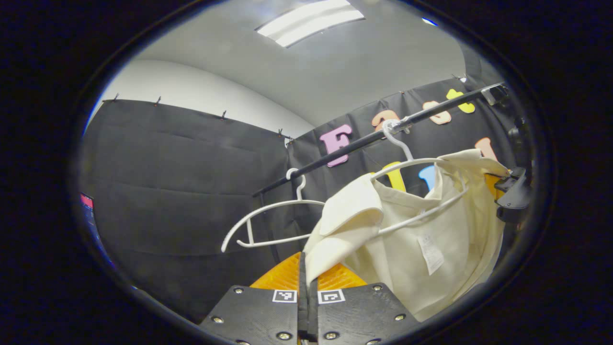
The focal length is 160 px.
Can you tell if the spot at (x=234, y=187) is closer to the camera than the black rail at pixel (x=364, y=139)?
no
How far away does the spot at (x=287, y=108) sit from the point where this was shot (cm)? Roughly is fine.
~264 cm
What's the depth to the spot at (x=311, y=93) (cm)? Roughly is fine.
~228 cm
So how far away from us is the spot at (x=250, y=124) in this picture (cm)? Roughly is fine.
~127 cm
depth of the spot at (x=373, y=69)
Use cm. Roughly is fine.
~165 cm
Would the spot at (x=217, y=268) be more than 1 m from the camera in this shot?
no
